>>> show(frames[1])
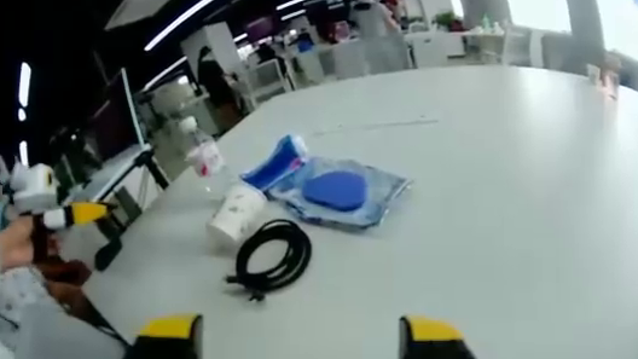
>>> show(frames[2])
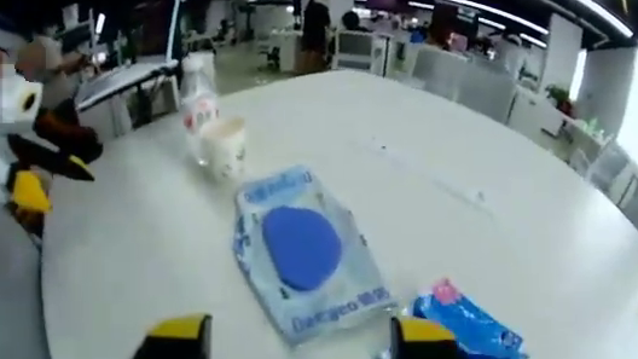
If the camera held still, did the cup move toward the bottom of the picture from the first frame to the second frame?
No
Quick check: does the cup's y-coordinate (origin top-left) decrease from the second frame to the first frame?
No
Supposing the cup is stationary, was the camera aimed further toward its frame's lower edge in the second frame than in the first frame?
Yes
